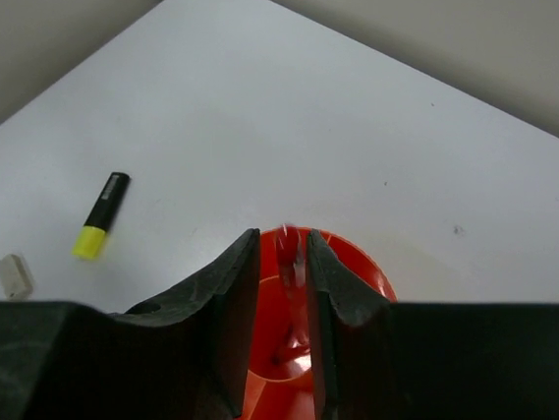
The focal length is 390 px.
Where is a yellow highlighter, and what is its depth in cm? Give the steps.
Position in the image: (96, 226)
Edges: (82, 258), (121, 173)
Span in the image = √((121 − 82)² + (258 − 173)²) = 94 px
Real span ≈ 10.4 cm
Distance = focal length × real span ÷ span in the image = 390 × 10.4 ÷ 94 = 43.1 cm
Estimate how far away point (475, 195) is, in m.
0.37
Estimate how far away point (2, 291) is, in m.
0.42
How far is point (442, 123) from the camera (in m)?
0.42
